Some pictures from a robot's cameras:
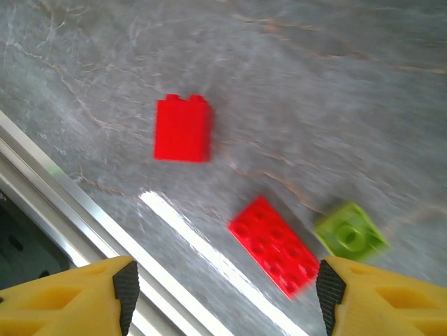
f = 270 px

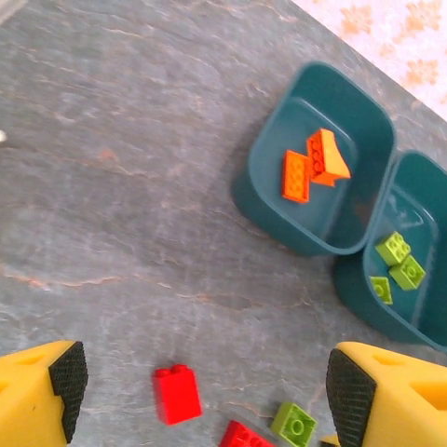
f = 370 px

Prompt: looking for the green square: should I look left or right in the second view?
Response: right

